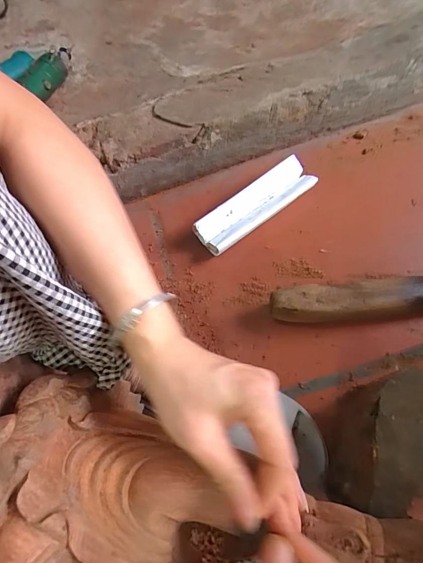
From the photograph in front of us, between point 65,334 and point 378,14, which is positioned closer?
point 65,334

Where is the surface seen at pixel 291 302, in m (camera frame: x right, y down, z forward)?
(0.107, 0.028, 0.440)

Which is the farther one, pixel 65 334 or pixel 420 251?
pixel 420 251

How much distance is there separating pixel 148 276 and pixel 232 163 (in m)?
0.444

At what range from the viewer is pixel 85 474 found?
228mm

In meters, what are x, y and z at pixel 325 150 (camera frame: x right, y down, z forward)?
(0.220, -0.252, 0.636)

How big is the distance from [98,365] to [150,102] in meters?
0.485

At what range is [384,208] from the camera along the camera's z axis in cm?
56.7

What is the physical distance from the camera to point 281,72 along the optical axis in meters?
0.615

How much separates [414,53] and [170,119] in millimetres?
477

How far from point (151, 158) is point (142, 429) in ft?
1.377

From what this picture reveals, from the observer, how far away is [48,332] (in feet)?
0.895

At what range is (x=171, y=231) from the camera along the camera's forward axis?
1.851ft

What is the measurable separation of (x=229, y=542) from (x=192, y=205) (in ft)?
1.560

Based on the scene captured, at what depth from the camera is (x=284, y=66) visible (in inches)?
24.61

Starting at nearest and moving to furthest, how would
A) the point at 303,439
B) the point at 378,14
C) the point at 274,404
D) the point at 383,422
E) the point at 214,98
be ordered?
the point at 274,404 < the point at 383,422 < the point at 303,439 < the point at 214,98 < the point at 378,14

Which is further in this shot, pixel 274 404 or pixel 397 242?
pixel 397 242

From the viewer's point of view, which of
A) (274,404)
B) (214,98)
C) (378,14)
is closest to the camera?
(274,404)

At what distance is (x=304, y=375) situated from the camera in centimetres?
44.4

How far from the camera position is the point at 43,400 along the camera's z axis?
0.840 feet

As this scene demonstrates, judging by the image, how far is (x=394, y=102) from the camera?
0.664 metres

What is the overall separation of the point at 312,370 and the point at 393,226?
289 mm

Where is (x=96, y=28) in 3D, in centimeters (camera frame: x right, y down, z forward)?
(-27.8, -61.1, 79.8)
